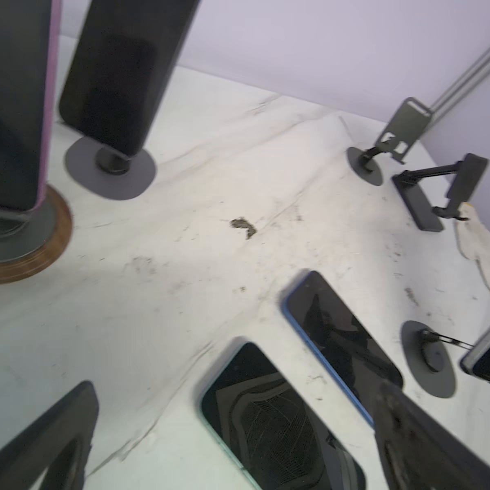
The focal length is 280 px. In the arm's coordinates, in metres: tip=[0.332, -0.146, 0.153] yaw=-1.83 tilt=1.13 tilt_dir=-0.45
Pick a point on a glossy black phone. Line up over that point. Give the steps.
Glossy black phone: pixel (132, 36)
Going straight down, the gripper lands at: (162, 430)
Error right in the image ~ -0.080 m
Error up in the image ~ 0.225 m
Image right, in the arm's axes = (cos(yaw), sin(yaw)) = (cos(-1.83), sin(-1.83)) = (-0.256, -0.967)
Image up, in the arm's axes = (-sin(yaw), cos(yaw)) = (0.967, -0.256)
Move = error right * image right + error up * image up = -0.080 * (-0.256, -0.967) + 0.225 * (0.967, -0.256) = (0.238, 0.020) m
Goal = tip + move = (0.332, -0.146) + (0.238, 0.020) = (0.570, -0.126) m
Distance to move = sqrt(0.238**2 + 0.020**2) = 0.239 m
Lined up already (within 0.02 m)? 0.239 >= 0.02, so no
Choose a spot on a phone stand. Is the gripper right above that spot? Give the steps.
Phone stand: pixel (115, 176)
Going straight down, the gripper lands at: (162, 430)
Error right in the image ~ -0.080 m
Error up in the image ~ 0.202 m
Image right, in the arm's axes = (cos(yaw), sin(yaw)) = (cos(-1.83), sin(-1.83)) = (-0.256, -0.967)
Image up, in the arm's axes = (-sin(yaw), cos(yaw)) = (0.967, -0.256)
Move = error right * image right + error up * image up = -0.080 * (-0.256, -0.967) + 0.202 * (0.967, -0.256) = (0.216, 0.026) m
Goal = tip + move = (0.332, -0.146) + (0.216, 0.026) = (0.548, -0.120) m
Distance to move = sqrt(0.216**2 + 0.026**2) = 0.218 m
Lined up (within 0.02 m)? 0.218 >= 0.02, so no
